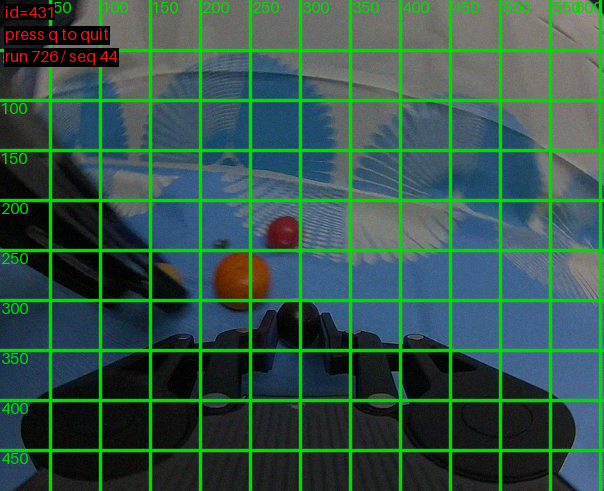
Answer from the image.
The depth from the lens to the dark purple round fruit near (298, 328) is 0.129m.
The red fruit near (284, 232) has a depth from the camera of 0.225m.
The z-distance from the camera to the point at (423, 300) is 0.188m.
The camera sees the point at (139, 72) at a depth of 0.300m.
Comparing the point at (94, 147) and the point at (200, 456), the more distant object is the point at (94, 147).
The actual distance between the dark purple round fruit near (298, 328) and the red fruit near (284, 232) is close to 0.110m.
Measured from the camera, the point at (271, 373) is 0.142m away.
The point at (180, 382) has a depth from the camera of 0.071m.
